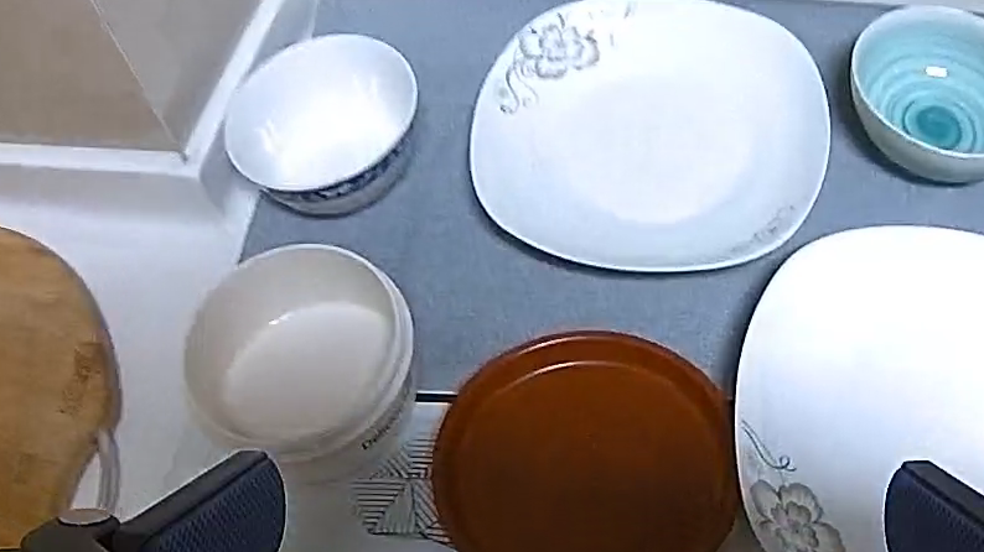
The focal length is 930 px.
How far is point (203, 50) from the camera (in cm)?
52.5
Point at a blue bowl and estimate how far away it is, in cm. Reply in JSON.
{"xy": [951, 94], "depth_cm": 55.1}
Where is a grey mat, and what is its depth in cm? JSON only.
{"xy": [461, 286], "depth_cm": 51.1}
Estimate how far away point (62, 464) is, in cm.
46.7
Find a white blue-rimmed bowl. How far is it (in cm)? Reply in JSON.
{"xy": [321, 140], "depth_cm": 53.3}
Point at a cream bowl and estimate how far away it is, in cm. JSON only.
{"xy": [300, 366], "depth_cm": 48.3}
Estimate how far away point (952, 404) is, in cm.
44.9
